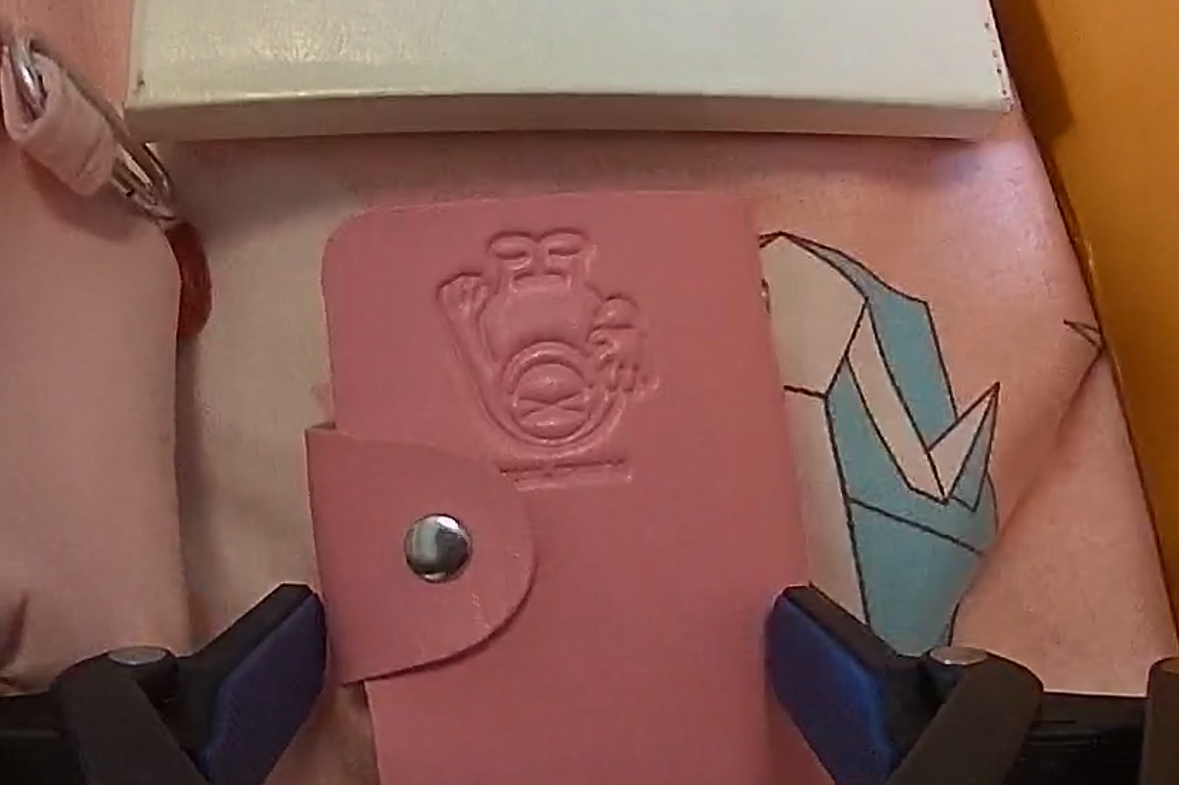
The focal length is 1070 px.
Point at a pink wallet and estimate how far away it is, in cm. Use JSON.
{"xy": [555, 475], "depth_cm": 14.8}
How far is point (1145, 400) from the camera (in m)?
0.178
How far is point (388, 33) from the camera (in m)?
0.152
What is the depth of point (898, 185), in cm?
17.9
